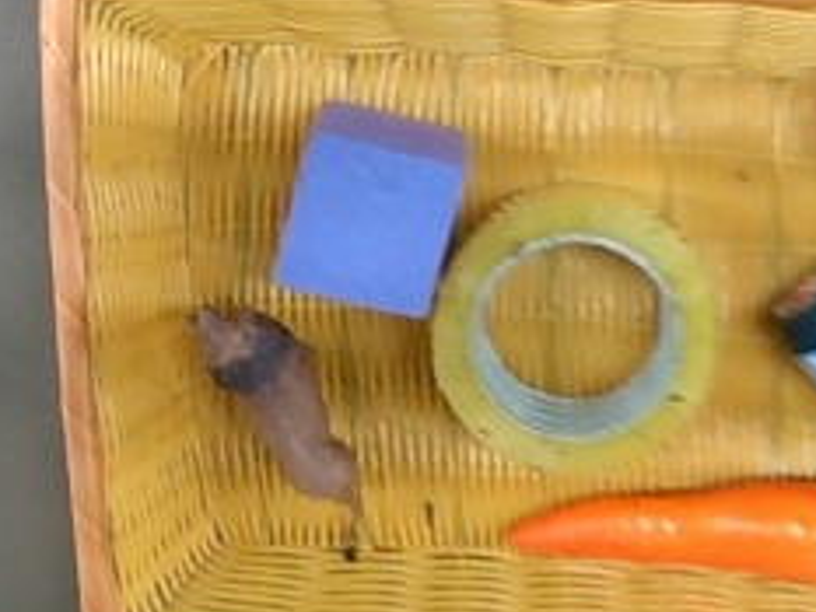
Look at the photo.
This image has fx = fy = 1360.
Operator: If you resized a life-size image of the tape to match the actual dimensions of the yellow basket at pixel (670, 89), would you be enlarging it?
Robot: yes
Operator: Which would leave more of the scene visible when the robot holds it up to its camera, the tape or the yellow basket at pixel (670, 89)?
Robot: the tape
